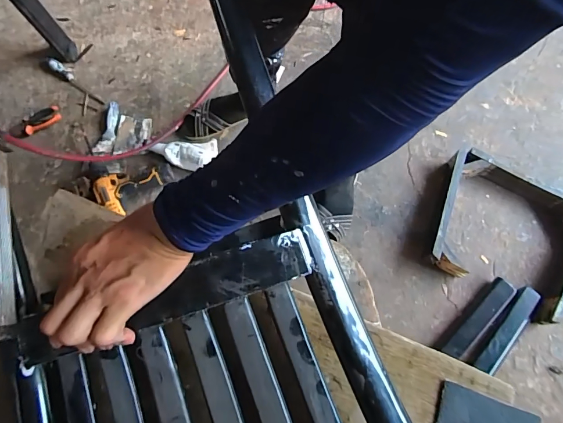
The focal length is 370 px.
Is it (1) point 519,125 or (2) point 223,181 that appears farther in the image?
(1) point 519,125

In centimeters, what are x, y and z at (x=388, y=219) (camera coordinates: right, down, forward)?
(29.7, 1.9, 100.3)

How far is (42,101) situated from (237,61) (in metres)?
1.022

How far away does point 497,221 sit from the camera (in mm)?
1013

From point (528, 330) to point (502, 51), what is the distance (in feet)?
3.068

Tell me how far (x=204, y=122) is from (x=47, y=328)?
822 mm

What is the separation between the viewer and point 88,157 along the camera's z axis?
1075 millimetres

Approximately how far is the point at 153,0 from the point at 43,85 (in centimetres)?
46.5

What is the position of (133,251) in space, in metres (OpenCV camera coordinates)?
(-0.132, 0.035, 0.344)

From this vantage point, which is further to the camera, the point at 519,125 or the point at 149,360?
the point at 519,125

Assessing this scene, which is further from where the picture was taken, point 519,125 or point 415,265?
point 519,125

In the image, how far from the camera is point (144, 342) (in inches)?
14.45

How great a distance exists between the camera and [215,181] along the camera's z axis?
0.298 metres

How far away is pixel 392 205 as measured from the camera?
1.016 m

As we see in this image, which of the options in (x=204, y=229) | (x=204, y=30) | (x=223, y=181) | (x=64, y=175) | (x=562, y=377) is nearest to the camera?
(x=223, y=181)

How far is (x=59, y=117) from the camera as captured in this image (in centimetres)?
113.2

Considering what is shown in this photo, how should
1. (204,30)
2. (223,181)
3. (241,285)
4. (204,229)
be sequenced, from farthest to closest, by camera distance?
(204,30)
(241,285)
(204,229)
(223,181)

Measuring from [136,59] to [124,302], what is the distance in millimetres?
1093

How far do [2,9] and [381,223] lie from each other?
1448mm

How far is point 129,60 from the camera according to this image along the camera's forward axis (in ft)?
3.945

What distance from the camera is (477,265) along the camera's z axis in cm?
95.4

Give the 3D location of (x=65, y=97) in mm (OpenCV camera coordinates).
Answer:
(-657, -351, 1157)

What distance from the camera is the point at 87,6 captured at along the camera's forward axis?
1.279 metres
